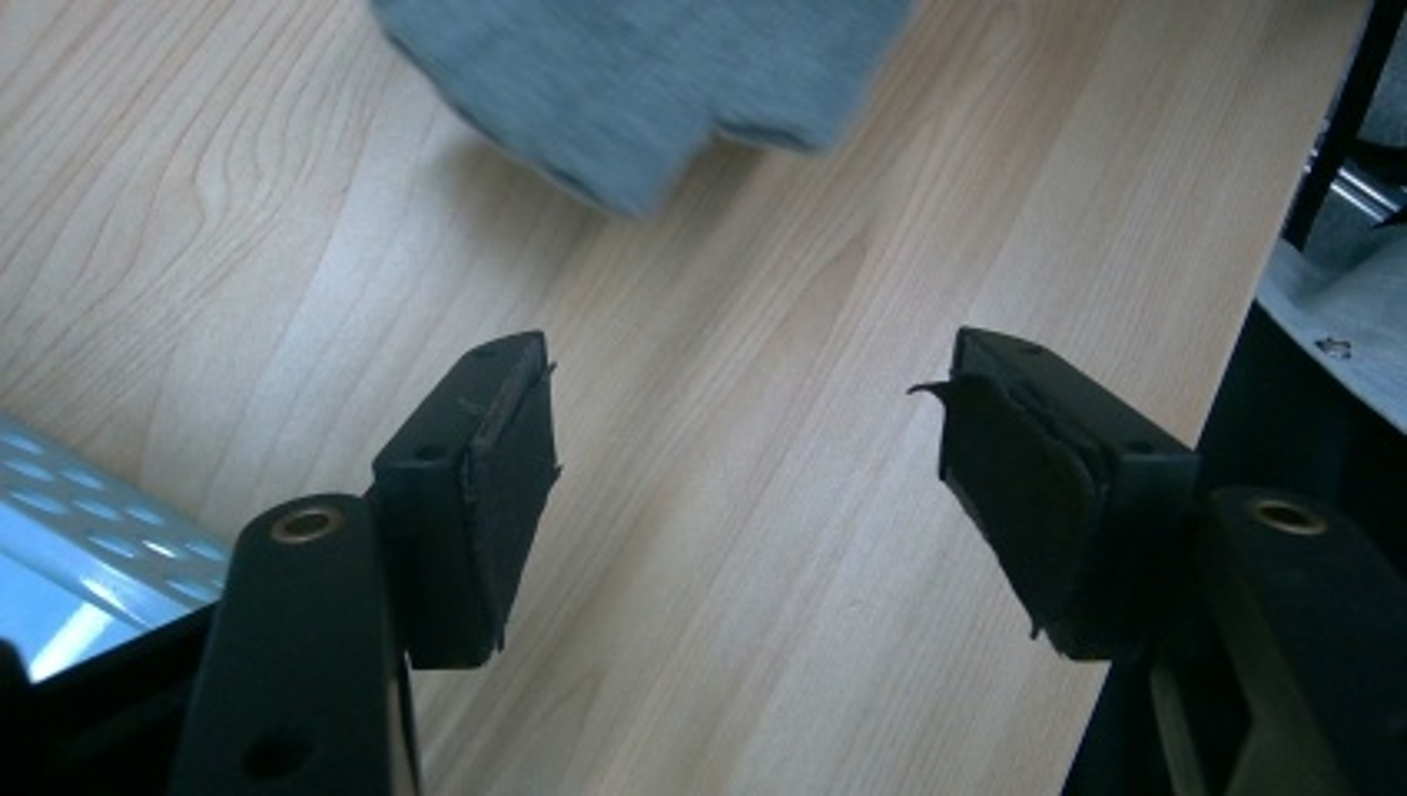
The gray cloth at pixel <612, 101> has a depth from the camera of 16 cm.
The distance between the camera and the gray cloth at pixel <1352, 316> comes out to 24 cm.
